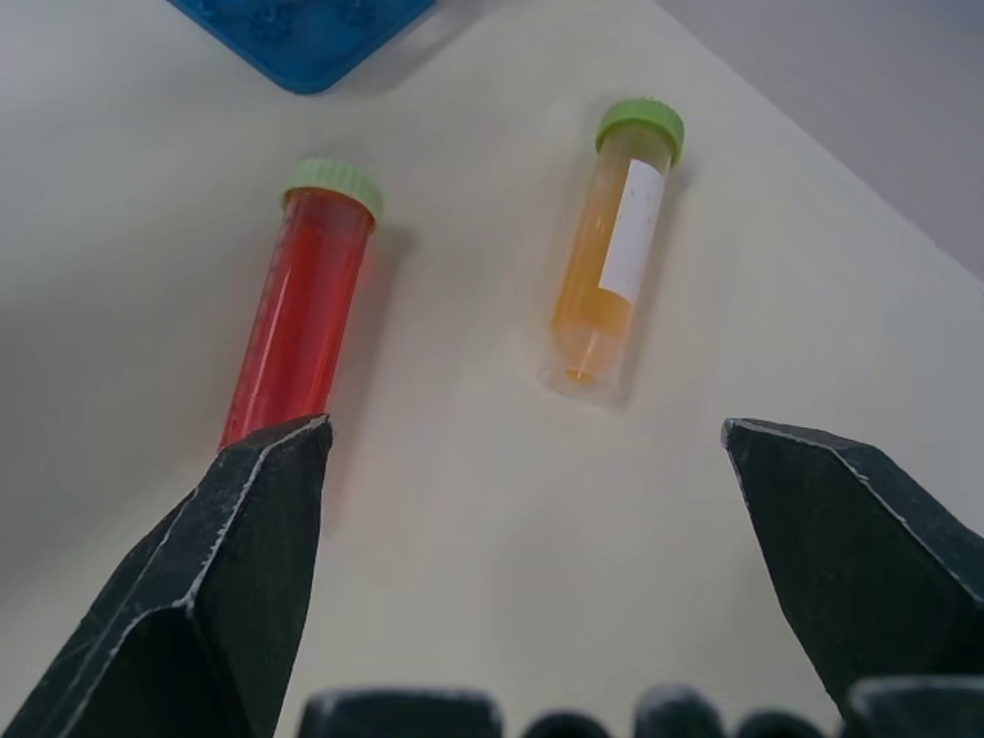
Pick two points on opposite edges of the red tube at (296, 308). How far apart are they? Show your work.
True span ≈ 2.8 cm
Edge pixels: (260, 299), (346, 321)
Apparent span = sqrt((346 - 260)^2 + (321 - 299)^2) = 89 px
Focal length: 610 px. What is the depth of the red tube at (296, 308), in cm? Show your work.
Distance from the camera = focal length * true span / apparent span = 610 * 2.8 / 89 = 19.2 cm
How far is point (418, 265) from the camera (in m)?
0.237
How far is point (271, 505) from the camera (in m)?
0.072
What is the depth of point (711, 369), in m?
0.249
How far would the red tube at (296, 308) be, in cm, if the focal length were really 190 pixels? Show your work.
Distance from the camera = focal length * true span / apparent span = 190 * 2.8 / 89 = 6.0 cm
